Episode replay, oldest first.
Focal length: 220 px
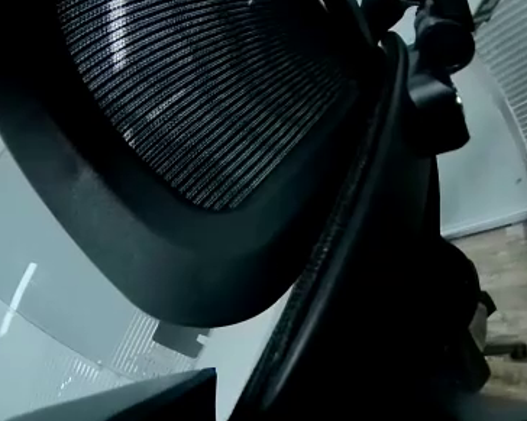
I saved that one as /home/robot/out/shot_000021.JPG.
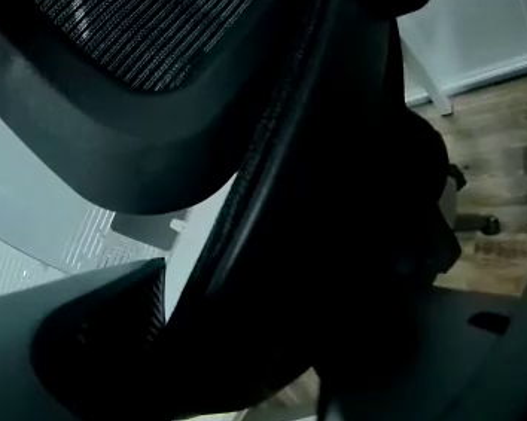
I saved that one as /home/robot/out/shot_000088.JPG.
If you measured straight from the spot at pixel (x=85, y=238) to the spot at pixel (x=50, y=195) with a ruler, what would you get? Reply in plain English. It comes to 20.4 centimeters.
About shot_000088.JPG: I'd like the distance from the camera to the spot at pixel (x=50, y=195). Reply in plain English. Somewhere near 60.3 centimeters.
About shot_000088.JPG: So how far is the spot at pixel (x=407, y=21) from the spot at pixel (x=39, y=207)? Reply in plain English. Somewhere around 150.0 centimeters.
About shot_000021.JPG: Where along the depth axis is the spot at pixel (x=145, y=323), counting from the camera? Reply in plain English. I'd say 91.4 centimeters.
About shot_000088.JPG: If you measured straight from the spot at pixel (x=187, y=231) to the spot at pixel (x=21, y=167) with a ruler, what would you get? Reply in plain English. About 68.0 centimeters apart.
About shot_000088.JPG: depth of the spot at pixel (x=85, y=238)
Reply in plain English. About 69.3 centimeters.
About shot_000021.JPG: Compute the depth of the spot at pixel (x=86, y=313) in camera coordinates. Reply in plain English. It's about 82.4 centimeters away.
